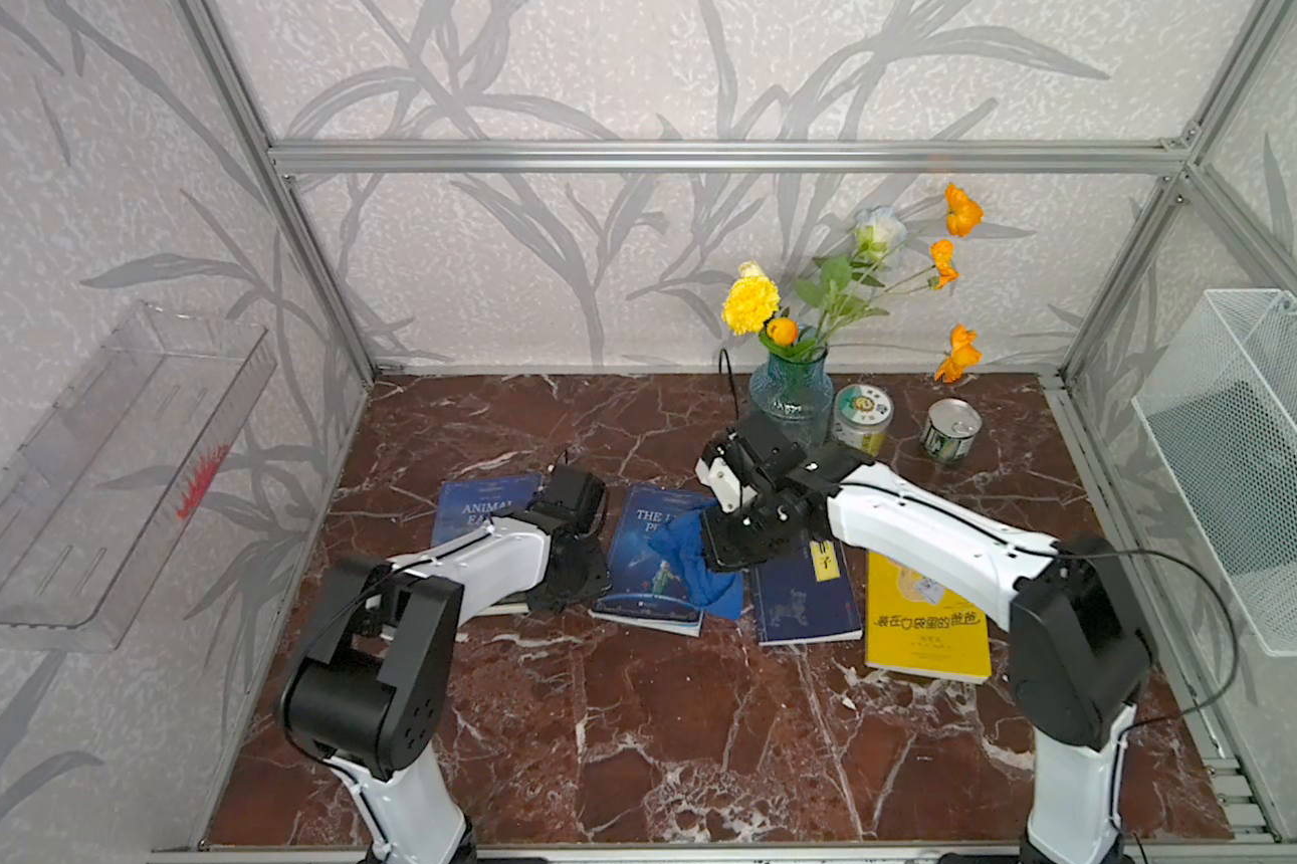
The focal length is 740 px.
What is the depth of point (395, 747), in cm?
47.1
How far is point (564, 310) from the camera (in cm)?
118.3
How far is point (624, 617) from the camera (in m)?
0.939
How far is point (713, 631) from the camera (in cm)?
94.2
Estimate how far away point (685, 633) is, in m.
0.932
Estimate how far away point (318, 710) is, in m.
0.483
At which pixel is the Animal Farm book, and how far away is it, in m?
(461, 505), 1.055 m
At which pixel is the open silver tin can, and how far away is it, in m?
(951, 428), 1.088 m
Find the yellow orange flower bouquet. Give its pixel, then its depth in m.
(965, 353), 0.918 m
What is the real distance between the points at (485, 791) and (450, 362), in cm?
70.8
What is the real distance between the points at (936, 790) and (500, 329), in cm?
90.5
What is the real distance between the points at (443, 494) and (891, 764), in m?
0.689
